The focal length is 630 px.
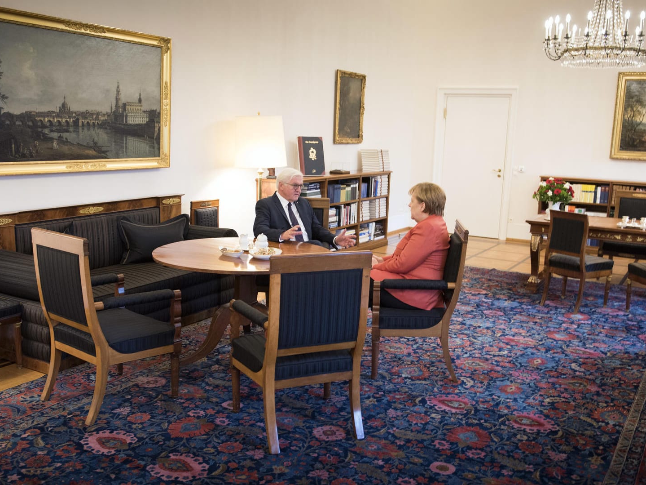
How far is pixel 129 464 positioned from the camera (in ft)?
9.66

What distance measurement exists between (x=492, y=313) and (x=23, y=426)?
3.96m

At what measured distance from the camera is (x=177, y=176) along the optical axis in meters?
5.82

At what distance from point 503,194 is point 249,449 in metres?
7.74

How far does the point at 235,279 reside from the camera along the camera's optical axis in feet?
15.2

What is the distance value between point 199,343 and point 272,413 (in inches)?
67.9

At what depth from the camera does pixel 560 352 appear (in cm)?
472

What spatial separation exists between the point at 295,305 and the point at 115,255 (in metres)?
2.63

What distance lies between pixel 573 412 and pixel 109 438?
8.49ft

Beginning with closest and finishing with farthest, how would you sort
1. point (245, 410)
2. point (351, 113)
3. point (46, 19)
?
point (245, 410) < point (46, 19) < point (351, 113)

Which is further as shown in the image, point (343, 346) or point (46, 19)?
point (46, 19)

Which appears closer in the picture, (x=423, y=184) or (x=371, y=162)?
(x=423, y=184)

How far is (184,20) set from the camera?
5675mm

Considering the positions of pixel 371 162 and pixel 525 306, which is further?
pixel 371 162

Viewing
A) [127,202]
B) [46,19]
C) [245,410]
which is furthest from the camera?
[127,202]

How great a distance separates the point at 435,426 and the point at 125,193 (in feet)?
10.9

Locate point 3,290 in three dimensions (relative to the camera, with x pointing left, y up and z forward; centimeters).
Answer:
(210, -32, 415)

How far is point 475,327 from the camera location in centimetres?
530

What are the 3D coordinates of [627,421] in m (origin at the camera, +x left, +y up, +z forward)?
(-1.74, -1.02, 3.55)

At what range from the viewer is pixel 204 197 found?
613 centimetres

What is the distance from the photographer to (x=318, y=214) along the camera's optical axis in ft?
18.6

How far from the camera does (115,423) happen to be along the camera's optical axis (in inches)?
132

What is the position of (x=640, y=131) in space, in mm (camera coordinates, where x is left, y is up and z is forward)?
(-4476, 1570, 8778)
